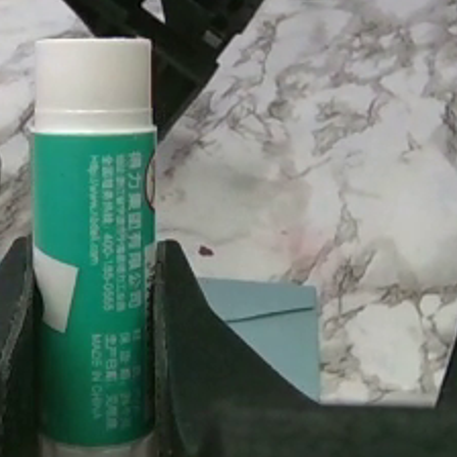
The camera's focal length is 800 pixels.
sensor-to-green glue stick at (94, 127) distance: 11.5 centimetres
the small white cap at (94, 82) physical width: 1.6 centimetres
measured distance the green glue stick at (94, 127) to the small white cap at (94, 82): 0.6 centimetres
